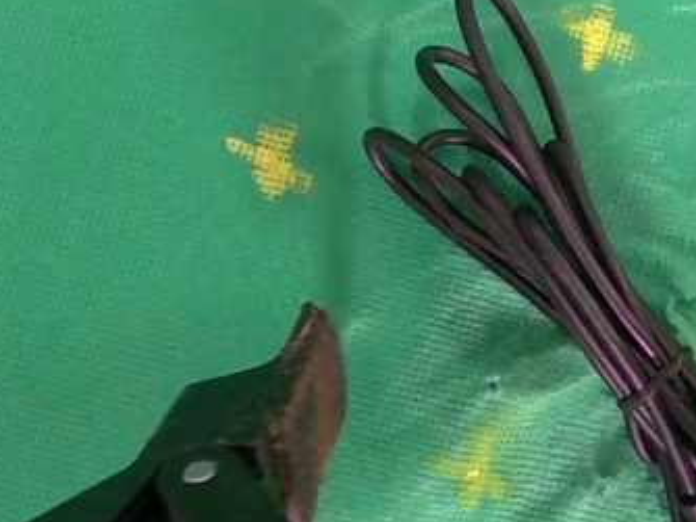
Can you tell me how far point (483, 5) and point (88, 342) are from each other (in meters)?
0.094

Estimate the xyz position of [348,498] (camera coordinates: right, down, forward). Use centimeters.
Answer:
(0.1, 4.3, 16.6)

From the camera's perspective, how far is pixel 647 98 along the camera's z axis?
0.169 meters

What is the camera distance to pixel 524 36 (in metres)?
0.169

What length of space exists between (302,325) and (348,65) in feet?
0.178

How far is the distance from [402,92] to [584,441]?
0.074m

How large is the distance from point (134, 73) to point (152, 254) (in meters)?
0.033

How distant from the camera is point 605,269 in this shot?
0.158 meters

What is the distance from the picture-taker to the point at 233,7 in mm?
175

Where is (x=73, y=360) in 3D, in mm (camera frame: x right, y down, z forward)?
(-46, 18, 170)

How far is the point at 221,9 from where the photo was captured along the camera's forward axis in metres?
0.175

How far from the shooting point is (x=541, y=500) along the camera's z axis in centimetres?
16.5

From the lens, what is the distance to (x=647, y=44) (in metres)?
0.170

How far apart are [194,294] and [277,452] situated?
5.7cm

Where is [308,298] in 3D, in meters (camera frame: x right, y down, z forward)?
(-0.006, 0.007, 0.170)

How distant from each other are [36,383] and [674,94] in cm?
12.7

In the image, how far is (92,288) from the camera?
0.172m

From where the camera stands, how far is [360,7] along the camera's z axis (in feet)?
0.570
